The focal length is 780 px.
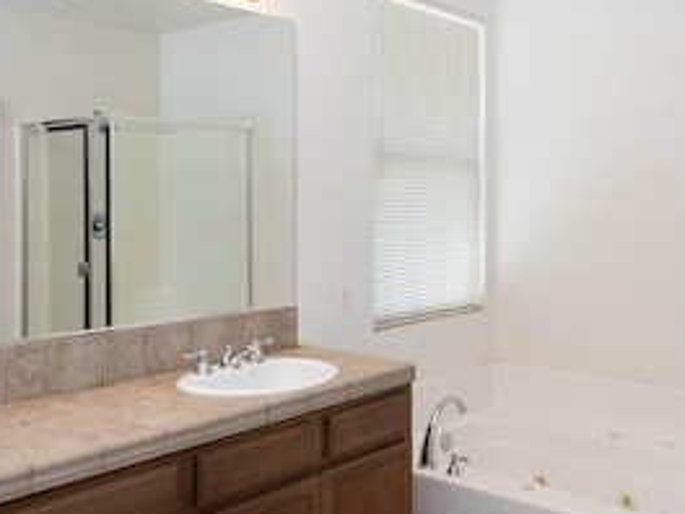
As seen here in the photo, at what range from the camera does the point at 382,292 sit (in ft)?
11.0

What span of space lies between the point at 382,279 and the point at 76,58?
61.1 inches

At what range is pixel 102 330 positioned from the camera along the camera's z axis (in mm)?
2414

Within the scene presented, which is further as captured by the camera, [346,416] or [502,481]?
[502,481]

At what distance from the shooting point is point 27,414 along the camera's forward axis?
2.09 meters

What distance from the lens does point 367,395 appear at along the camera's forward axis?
245 cm

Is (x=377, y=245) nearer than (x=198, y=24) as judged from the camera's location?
No

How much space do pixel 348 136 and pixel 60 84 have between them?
3.86 feet

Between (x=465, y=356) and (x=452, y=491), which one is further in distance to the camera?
(x=465, y=356)

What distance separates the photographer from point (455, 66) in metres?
3.68

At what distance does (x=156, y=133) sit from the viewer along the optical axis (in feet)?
8.40

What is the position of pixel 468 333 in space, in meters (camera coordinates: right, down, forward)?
(0.63, 0.36, 3.82)

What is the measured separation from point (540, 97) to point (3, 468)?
286 centimetres

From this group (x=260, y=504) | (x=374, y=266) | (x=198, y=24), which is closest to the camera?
(x=260, y=504)

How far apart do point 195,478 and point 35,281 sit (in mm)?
738

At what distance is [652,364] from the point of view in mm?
3432

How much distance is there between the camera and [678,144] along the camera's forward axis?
3.25m

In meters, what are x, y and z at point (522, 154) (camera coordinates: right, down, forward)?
(0.91, -0.52, 3.79)

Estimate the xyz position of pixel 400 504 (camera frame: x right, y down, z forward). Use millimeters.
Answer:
(199, 778, 2581)

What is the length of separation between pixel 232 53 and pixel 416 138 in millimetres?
1100

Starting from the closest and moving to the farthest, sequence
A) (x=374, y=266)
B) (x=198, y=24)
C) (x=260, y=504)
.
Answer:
(x=260, y=504) < (x=198, y=24) < (x=374, y=266)

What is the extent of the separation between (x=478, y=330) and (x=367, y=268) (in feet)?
3.03

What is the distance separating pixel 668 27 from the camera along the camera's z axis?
3.23 metres
